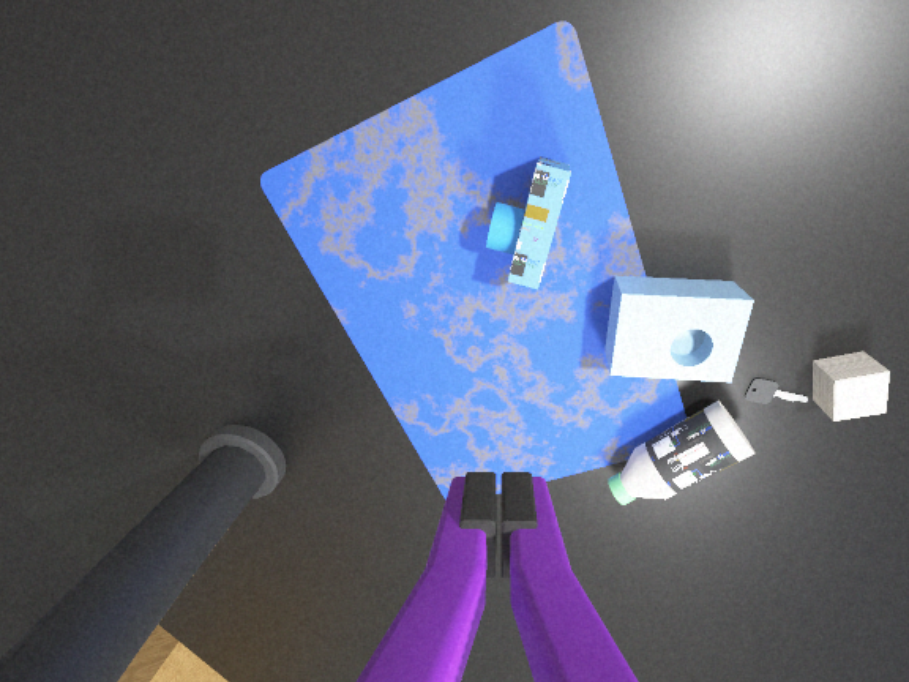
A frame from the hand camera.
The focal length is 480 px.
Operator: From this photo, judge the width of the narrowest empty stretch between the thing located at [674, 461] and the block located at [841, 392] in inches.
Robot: 2.7 inches
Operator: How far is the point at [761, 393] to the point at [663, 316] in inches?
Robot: 6.0 inches
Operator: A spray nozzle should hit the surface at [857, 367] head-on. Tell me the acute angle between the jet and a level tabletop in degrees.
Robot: 0 deg
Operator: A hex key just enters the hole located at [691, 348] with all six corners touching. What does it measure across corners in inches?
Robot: 1.3 inches
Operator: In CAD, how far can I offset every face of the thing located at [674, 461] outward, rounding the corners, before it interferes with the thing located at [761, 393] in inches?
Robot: 0.8 inches
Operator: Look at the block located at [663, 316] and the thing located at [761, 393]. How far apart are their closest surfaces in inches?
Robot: 1.8 inches
